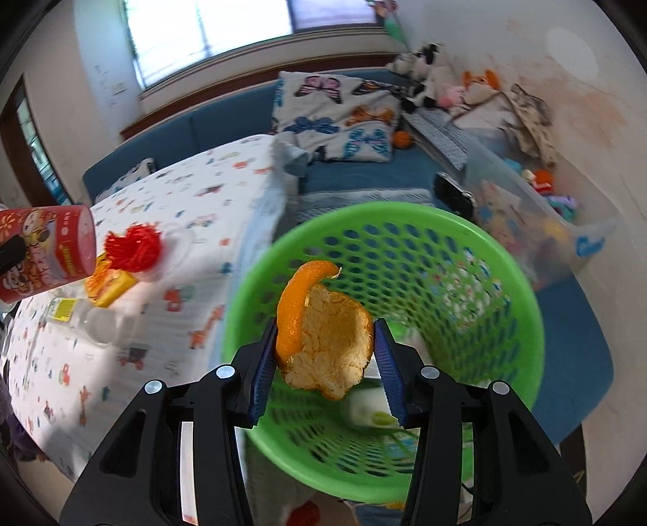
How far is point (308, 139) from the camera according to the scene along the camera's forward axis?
98.4 centimetres

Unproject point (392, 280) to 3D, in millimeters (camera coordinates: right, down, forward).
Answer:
(90, 27, 328)

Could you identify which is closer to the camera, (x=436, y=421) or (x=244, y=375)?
(x=436, y=421)

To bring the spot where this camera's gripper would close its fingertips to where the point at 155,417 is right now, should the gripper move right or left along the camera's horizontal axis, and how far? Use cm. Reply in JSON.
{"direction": "left", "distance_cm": 4.9}

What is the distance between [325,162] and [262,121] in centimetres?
42.1

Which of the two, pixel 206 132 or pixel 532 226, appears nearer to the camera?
pixel 532 226

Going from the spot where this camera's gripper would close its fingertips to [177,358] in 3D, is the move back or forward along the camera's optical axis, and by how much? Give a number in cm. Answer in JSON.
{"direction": "forward", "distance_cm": 5.2}

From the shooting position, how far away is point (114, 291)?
236mm

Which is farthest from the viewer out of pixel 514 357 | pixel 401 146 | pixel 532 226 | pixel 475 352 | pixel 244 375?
pixel 401 146

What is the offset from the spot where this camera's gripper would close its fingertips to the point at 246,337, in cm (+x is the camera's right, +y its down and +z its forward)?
(-6.7, 2.7, 6.5)

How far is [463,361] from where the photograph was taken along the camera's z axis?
0.259 m

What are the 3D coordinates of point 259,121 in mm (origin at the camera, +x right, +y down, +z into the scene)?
(-324, -687, 1062)

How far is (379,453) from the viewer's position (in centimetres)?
17.9

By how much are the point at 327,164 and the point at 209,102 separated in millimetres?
767

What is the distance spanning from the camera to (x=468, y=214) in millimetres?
613

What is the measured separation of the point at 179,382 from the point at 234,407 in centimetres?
15.2

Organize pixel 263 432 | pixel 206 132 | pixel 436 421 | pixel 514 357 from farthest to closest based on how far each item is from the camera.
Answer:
pixel 206 132
pixel 514 357
pixel 263 432
pixel 436 421

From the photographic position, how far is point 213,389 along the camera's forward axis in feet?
0.213

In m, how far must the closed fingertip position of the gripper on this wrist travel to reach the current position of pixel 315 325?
0.027

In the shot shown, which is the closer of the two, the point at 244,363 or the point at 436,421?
the point at 436,421

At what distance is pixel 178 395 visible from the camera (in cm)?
6.6

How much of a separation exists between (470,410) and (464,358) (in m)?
0.247

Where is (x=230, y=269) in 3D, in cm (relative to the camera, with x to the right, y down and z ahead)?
(-9.6, 0.9, 24.1)

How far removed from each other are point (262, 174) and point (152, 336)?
0.929ft

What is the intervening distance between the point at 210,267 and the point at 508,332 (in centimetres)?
30.7

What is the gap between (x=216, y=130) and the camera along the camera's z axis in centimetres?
107.5

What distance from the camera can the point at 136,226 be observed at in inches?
9.71
